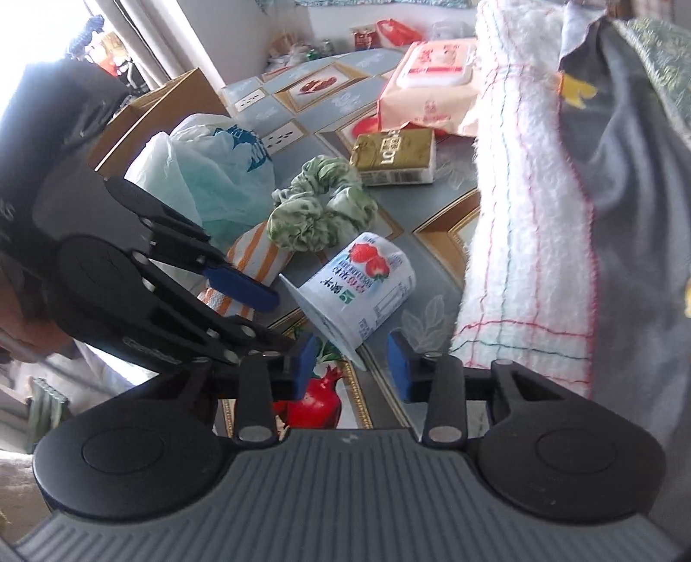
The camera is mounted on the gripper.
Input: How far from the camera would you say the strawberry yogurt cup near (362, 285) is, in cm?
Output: The camera is 18.2 cm from the strawberry yogurt cup near (362, 285).
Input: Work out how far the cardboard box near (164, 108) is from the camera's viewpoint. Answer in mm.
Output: Roughly 359 mm.
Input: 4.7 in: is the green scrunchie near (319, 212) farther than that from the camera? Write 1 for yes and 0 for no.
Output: 1
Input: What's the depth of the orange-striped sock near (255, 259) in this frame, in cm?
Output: It's roughly 23.9 cm from the lens.
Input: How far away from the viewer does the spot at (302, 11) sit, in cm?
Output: Somewhere near 143.8 cm.
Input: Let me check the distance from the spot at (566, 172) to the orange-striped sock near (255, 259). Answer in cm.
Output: I'd say 23.3 cm.
